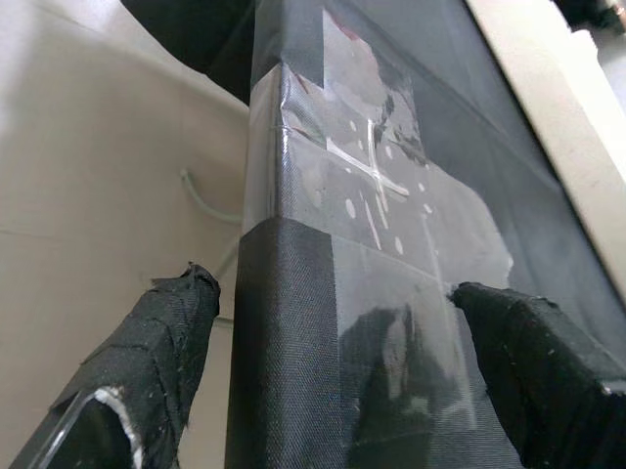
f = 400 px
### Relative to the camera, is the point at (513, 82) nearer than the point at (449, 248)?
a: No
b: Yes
a

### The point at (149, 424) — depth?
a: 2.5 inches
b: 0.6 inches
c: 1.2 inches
a

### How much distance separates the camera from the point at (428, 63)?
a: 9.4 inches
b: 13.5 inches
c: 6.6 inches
a

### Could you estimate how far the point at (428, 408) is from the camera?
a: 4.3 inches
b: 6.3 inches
a

